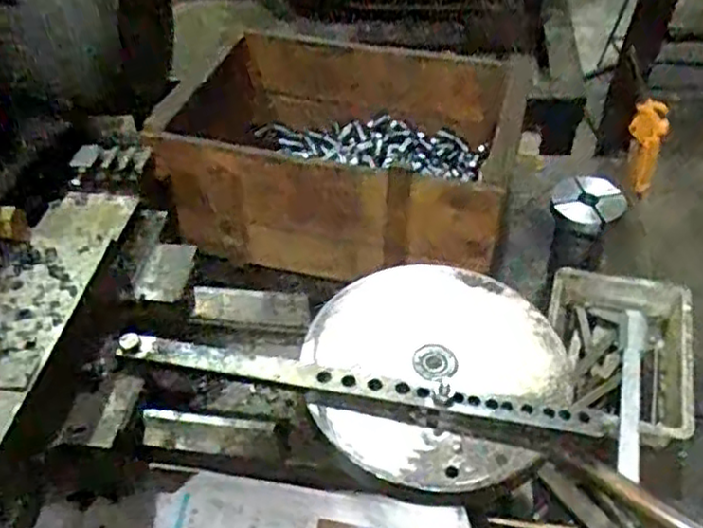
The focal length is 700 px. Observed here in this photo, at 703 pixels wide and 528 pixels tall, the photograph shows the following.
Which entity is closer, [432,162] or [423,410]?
[423,410]

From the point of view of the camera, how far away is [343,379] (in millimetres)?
476

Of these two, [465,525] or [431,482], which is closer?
[431,482]

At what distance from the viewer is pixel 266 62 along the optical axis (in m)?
0.78

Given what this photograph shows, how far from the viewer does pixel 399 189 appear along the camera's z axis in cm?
62.6

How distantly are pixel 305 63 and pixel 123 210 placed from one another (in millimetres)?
328

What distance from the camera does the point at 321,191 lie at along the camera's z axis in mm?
680

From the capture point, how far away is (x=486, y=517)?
1.782 ft

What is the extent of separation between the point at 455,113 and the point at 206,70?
286 mm

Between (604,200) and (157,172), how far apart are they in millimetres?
431

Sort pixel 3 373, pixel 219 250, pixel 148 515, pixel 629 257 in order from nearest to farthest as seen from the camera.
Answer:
pixel 3 373, pixel 148 515, pixel 219 250, pixel 629 257

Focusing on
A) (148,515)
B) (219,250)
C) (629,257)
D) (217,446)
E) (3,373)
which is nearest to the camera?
(3,373)

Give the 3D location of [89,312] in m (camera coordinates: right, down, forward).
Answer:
(-0.183, 0.034, 0.488)

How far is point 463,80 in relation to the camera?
0.80 metres

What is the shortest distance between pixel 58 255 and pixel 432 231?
31.4 cm

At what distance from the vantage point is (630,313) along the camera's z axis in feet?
2.23

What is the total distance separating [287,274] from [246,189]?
0.12m

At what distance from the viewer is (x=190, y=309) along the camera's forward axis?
569 millimetres

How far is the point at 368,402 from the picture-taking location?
1.546 ft

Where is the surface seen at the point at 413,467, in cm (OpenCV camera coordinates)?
(3.9, 12.7, 43.9)

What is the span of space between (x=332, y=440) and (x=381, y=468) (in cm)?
3.9

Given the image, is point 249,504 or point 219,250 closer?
point 249,504

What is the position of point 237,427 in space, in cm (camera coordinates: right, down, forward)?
(-7.9, 11.2, 48.5)
